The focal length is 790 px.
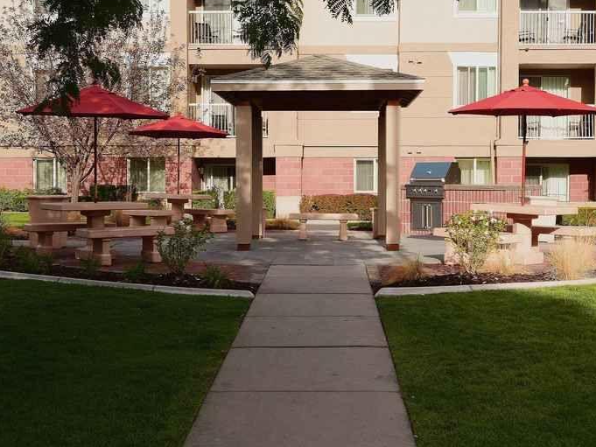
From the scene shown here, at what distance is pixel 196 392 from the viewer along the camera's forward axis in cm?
583

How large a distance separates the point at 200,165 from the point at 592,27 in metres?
15.3

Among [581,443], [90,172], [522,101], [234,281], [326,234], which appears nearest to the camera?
[581,443]

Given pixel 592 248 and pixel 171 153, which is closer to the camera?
pixel 592 248

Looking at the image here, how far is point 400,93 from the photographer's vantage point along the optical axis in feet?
48.6

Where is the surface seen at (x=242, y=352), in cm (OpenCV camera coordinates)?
(-49, 114, 705)

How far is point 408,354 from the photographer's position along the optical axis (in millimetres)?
6823

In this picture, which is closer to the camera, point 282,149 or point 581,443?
point 581,443

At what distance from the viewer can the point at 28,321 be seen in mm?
8054

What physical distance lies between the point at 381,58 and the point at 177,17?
24.3ft

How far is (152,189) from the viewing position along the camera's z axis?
2922 centimetres

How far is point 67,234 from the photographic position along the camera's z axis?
17171 millimetres

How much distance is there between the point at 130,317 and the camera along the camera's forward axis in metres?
8.27

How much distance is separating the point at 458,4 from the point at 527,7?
389cm

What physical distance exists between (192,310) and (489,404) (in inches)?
162

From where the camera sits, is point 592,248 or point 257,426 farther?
point 592,248

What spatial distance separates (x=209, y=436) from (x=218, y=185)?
25.7 metres

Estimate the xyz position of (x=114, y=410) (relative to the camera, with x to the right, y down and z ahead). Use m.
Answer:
(-1.22, 1.25, 5.31)

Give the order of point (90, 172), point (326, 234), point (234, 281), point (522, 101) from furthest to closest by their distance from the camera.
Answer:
1. point (90, 172)
2. point (326, 234)
3. point (522, 101)
4. point (234, 281)

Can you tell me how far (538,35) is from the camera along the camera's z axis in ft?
92.2

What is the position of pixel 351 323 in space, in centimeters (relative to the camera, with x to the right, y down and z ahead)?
(55, 103, 817)

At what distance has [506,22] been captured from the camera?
27286 mm

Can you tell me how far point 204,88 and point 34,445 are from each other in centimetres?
2638
